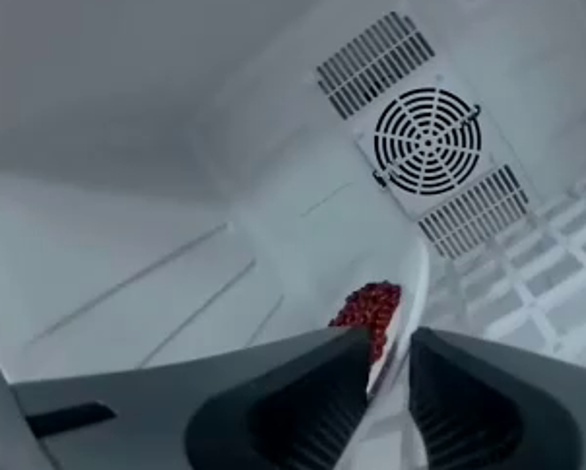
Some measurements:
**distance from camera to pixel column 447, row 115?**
roughly 17.7 centimetres

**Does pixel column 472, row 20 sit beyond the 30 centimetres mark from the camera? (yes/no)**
no

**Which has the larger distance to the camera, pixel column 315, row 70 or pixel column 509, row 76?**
pixel column 315, row 70

